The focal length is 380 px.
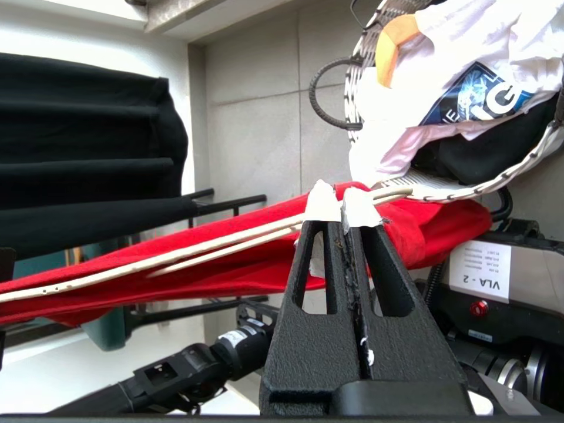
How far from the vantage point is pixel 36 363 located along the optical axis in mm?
1396

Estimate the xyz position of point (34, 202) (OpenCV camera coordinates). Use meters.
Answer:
(-0.411, -0.014, 0.656)

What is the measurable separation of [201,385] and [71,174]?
41.4 cm

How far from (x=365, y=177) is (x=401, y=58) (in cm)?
20.8

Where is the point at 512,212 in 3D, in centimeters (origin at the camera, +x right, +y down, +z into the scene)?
(49.5, 0.2, 77.6)

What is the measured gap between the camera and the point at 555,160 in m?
0.714

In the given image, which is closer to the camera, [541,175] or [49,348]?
[541,175]

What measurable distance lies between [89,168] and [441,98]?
1.935ft

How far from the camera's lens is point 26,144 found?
66.7 cm

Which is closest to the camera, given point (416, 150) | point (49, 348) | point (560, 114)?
point (560, 114)

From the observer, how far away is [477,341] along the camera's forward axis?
0.649 metres

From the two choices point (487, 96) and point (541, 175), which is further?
point (541, 175)

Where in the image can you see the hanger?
(164, 258)

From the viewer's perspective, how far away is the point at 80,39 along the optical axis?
1.381 m

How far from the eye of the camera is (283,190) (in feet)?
4.624

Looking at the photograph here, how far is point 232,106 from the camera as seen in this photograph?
5.161ft

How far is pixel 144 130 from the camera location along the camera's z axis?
780 mm

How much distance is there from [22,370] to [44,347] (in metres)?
0.090
